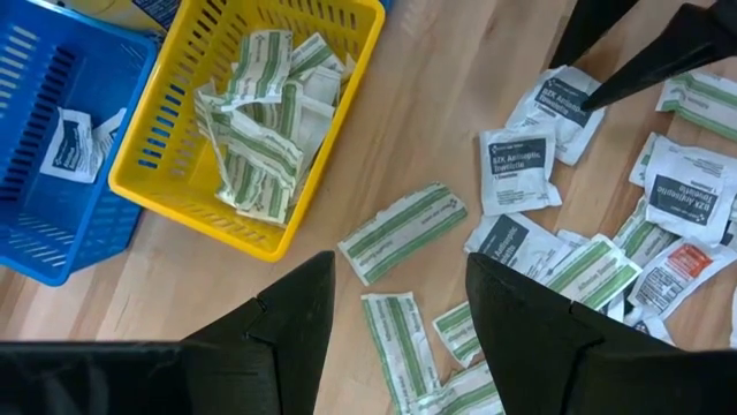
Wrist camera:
What translation, sideways and vertical only, points the jaws at the yellow bin @ (344, 104)? -> Shift 2.4 centimeters left and 4.0 centimeters up.
The blue bin @ (47, 231): still ahead of the fingertips after they advance 30 centimeters in the direction they face? True or false? -> false
Compared with the jaws, is the blue bin @ (47, 231) on the left or the right? -> The answer is left.
Quick one: depth of the yellow bin @ (344, 104)? -> 19.9 centimeters, roughly.
Does the TCP fall short of the strips @ (402, 228) after 30 centimeters along its heading? True or false? -> false
